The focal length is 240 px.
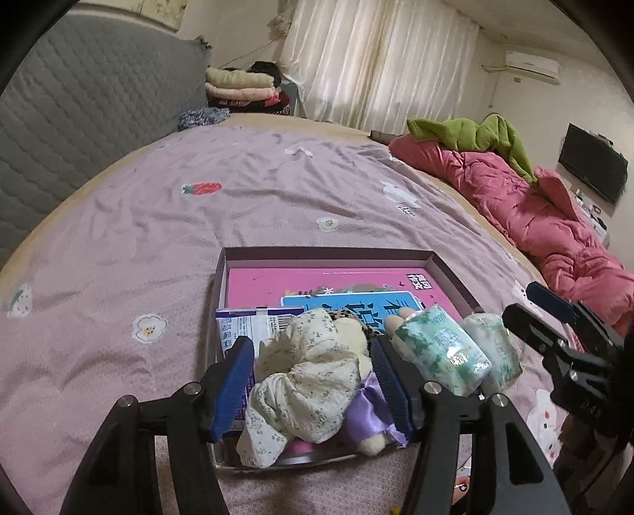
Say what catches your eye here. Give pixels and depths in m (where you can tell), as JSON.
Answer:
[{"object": "wall television", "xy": [592, 168]}, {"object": "shallow box", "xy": [432, 258], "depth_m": 0.344}, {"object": "plush toy", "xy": [371, 412], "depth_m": 0.126}, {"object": "bed", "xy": [158, 222], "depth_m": 0.304}]

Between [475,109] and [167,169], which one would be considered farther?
[475,109]

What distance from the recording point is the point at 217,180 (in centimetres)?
43.1

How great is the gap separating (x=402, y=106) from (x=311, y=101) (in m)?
1.059

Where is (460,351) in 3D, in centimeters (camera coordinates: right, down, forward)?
(11.0, 5.6, 15.3)

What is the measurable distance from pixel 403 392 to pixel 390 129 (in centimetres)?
303.0

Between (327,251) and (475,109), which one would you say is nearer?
(327,251)

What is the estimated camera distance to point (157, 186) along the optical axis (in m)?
0.376

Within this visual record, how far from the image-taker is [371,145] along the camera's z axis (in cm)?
86.7

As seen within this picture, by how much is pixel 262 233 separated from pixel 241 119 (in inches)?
46.58

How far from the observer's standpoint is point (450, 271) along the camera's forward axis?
1.018ft

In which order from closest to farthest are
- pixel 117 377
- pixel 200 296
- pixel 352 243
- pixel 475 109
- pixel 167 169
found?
pixel 117 377 → pixel 200 296 → pixel 352 243 → pixel 167 169 → pixel 475 109

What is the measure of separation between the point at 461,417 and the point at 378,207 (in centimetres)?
44.4

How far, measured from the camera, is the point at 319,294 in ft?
0.900

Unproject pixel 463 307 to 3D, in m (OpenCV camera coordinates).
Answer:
(0.199, 0.040, 0.281)

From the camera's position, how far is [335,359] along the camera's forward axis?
123 millimetres

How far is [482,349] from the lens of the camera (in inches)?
6.44

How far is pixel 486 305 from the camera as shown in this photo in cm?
31.1
